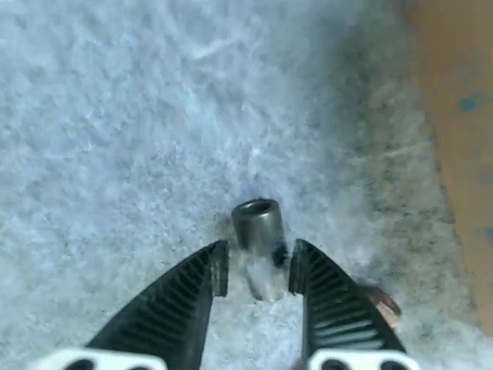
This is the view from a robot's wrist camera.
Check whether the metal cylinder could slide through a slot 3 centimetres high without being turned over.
Yes
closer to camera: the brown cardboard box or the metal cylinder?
The brown cardboard box is in front.
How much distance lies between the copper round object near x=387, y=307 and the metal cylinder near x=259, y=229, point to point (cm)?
~6.1 centimetres
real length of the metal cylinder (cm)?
Approximately 4.1 centimetres.
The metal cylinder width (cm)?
About 1.6 centimetres across.
